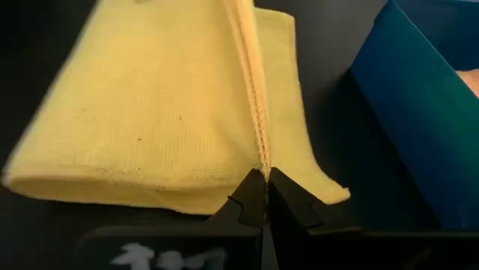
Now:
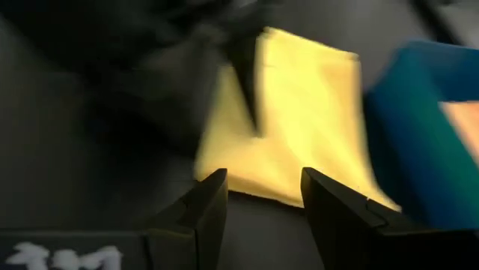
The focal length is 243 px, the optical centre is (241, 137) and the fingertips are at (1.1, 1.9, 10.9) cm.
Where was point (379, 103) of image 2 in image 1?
[361, 80]
